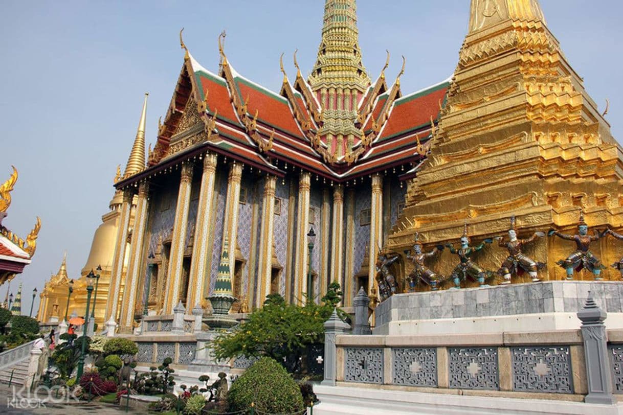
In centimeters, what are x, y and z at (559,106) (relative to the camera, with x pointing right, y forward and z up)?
(463, 1073, 189)

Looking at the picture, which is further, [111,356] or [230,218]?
[230,218]

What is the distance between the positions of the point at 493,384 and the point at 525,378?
0.37m

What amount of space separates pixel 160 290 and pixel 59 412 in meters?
12.5

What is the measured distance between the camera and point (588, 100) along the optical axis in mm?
11609

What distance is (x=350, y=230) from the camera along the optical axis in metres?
24.1

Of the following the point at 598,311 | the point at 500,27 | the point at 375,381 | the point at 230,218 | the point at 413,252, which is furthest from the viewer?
the point at 230,218

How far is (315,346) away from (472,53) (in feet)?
24.0

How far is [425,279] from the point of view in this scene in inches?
395

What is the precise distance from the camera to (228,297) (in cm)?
1288

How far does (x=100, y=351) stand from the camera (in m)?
14.2

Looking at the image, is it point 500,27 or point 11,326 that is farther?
point 11,326

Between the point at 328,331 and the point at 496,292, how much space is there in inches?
108

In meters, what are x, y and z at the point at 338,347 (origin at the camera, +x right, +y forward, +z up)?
(0.37, 7.91, -1.93)

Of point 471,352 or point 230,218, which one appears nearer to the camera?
point 471,352

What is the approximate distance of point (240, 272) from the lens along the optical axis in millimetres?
21203

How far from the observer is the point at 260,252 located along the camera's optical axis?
2145 centimetres

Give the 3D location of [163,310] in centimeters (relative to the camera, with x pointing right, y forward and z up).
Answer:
(-506, 1970, -353)

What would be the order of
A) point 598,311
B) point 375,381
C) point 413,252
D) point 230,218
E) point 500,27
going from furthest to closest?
point 230,218 > point 500,27 > point 413,252 > point 375,381 > point 598,311

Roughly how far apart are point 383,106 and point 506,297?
19.3 m

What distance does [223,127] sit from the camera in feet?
71.9

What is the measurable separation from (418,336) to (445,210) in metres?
4.15

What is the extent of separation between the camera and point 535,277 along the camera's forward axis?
29.1 feet
